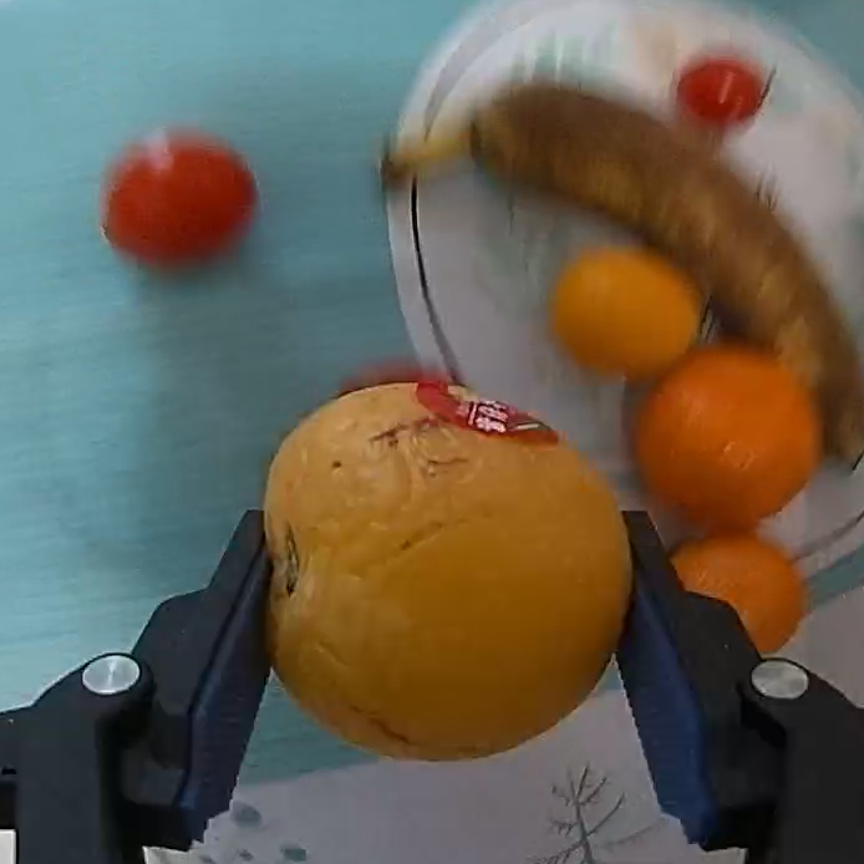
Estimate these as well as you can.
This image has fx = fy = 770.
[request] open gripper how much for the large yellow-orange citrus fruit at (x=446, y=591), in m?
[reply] 0.049
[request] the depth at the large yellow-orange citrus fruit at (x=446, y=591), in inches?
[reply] 3.5
